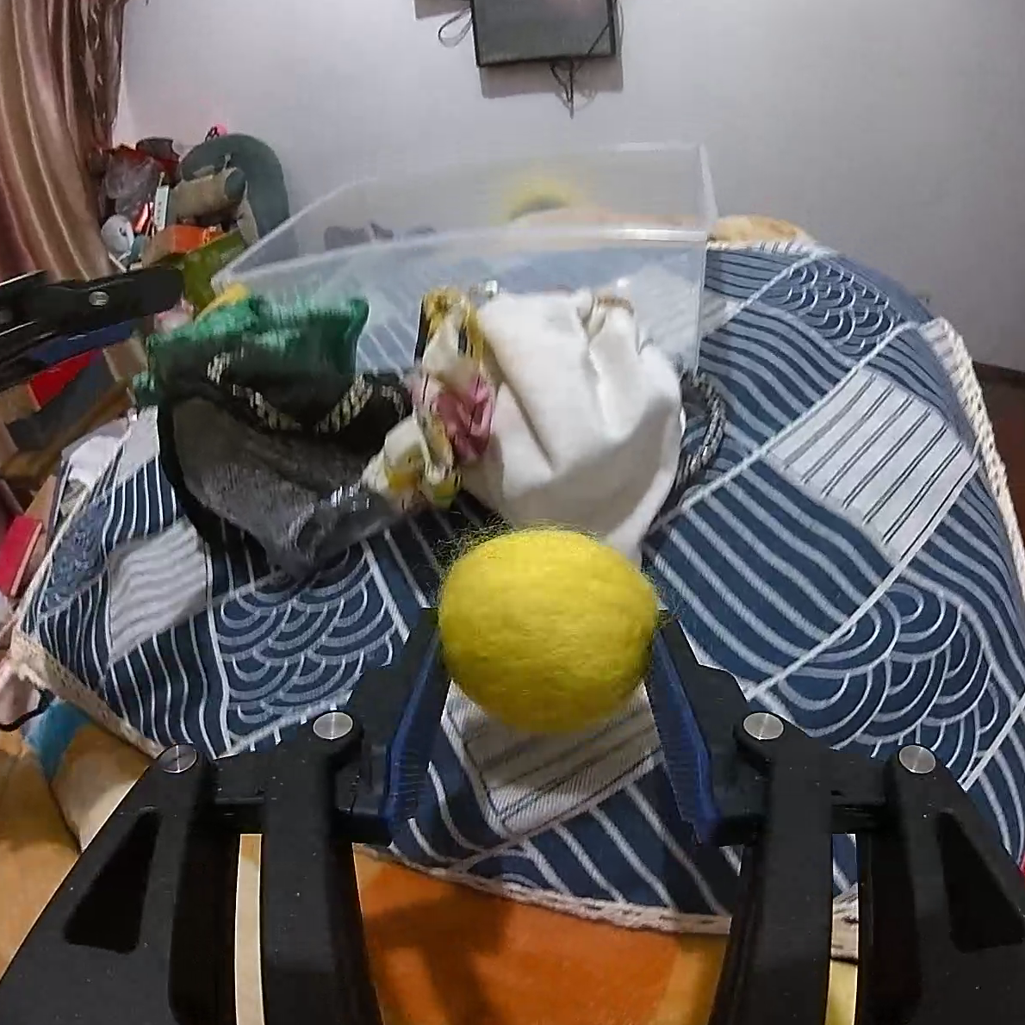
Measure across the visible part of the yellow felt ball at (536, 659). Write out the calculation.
Physical size ≈ 4.3 cm
Edge pixels: (520, 729), (566, 531)
Size in pixels = √((566 - 520)² + (729 - 531)²) = 203 px
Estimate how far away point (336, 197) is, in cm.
31.8
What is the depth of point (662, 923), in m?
0.102
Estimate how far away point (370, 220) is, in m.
0.355
